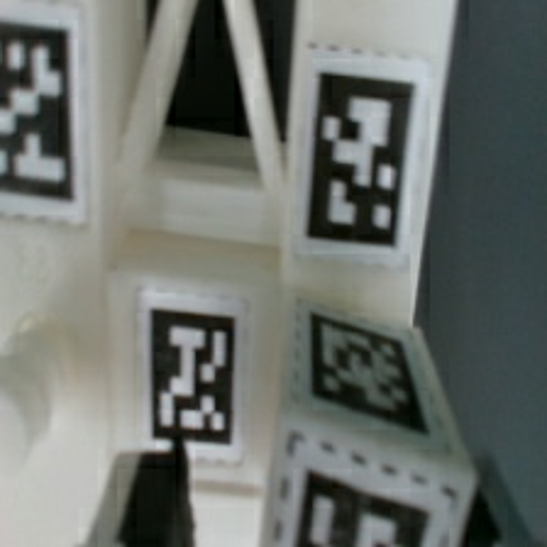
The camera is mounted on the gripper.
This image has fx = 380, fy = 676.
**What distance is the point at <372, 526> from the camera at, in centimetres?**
Approximately 7.8 centimetres

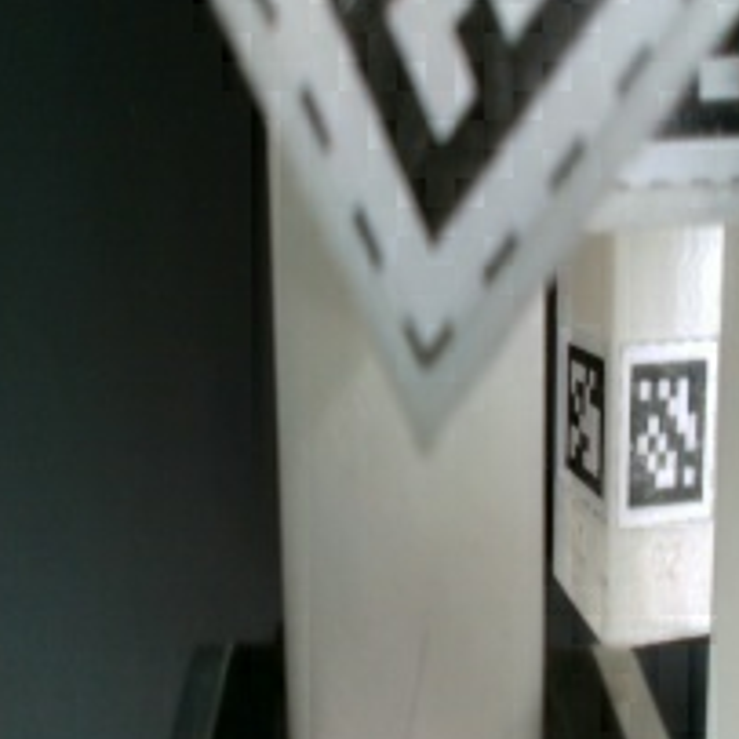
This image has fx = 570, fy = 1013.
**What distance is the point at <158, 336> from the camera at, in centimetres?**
Approximately 15.8 centimetres

